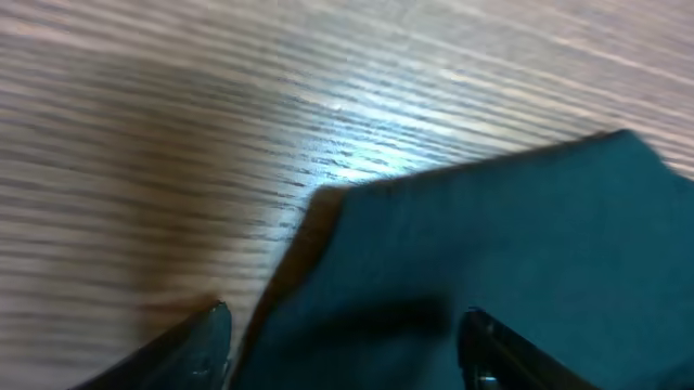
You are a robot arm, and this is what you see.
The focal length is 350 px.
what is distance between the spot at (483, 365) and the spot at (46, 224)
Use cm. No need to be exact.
11 cm
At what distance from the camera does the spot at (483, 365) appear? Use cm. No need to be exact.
8 cm
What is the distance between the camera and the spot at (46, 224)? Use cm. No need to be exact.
9 cm
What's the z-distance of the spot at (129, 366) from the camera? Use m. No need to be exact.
0.06 m
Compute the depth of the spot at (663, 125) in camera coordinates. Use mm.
138 mm
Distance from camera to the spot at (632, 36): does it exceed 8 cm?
Yes
